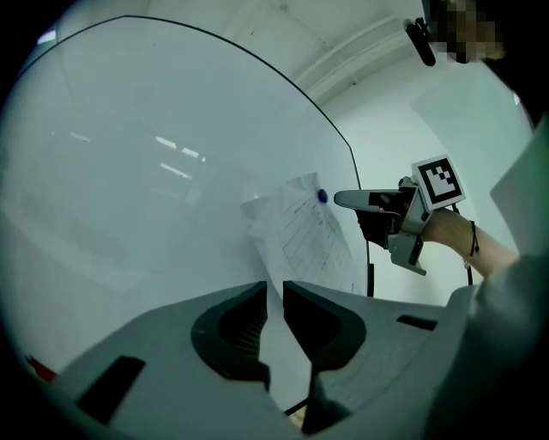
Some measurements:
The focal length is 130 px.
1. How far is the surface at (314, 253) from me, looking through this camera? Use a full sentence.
The surface at (314, 253) is at a depth of 0.187 meters.
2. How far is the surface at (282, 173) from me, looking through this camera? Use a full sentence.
The surface at (282, 173) is at a depth of 0.200 meters.
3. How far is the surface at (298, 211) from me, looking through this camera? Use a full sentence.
The surface at (298, 211) is at a depth of 0.188 meters.
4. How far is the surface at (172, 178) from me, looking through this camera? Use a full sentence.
The surface at (172, 178) is at a depth of 0.102 meters.
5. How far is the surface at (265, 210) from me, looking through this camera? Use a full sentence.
The surface at (265, 210) is at a depth of 0.158 meters.
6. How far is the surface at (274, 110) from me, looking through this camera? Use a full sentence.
The surface at (274, 110) is at a depth of 0.235 meters.
